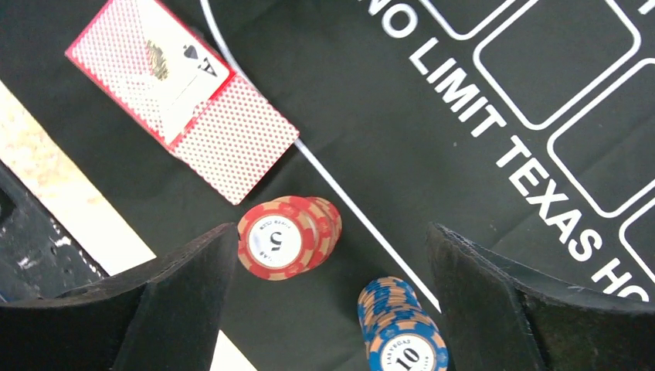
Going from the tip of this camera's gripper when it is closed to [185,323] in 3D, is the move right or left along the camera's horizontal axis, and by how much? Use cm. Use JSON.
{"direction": "left", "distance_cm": 4.1}

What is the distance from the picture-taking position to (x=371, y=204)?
0.231 m

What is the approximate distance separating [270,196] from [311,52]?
0.335 feet

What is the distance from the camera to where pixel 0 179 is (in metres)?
0.235

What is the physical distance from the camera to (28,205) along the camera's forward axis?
0.236m

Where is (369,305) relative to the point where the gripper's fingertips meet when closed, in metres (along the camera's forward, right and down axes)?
(0.061, 0.024, 0.046)

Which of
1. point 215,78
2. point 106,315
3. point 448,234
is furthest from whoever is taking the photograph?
point 215,78

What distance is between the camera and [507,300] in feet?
0.262

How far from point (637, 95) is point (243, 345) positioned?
0.321m

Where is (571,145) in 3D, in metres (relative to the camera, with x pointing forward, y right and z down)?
(0.225, 0.162, -0.030)

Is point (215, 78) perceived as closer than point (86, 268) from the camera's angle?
Yes

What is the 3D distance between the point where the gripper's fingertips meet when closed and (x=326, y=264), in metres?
0.091

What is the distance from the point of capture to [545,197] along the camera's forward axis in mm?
228

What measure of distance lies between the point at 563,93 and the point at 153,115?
0.269 metres

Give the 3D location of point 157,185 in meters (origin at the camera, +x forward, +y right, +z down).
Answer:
(0.234, -0.123, -0.003)

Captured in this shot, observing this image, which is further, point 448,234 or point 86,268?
point 86,268

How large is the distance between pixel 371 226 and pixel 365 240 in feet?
0.034

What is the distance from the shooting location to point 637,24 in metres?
0.219

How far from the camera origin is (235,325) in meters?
0.239

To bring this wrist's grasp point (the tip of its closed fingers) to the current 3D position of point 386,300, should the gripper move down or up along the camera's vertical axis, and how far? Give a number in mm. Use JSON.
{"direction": "down", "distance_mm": 40}

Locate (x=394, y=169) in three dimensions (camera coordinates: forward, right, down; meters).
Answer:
(0.229, 0.041, -0.014)

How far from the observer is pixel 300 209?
167mm

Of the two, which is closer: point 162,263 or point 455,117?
point 162,263

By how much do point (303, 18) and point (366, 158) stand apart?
10.3 centimetres

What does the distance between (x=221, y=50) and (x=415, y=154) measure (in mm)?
150

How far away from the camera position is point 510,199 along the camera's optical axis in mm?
229

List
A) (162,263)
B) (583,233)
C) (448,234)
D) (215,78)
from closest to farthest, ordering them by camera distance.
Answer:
(162,263)
(448,234)
(215,78)
(583,233)
